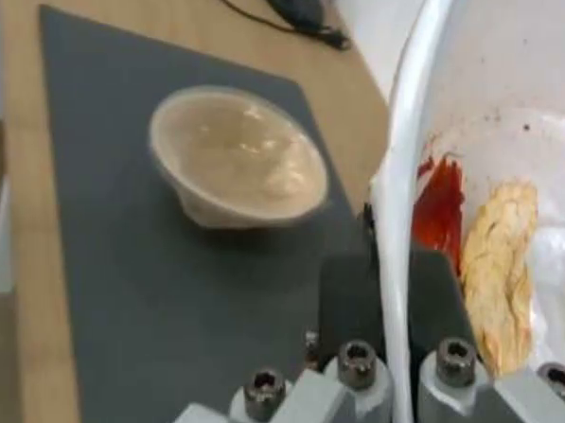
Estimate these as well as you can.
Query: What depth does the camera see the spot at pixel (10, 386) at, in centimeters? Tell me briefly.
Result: Measured from the camera, the spot at pixel (10, 386) is 115.2 cm away.
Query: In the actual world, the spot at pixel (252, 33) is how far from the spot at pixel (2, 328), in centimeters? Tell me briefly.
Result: Between the spot at pixel (252, 33) and the spot at pixel (2, 328), the distance is 86.7 cm.
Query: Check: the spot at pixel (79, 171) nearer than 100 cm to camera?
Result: Yep
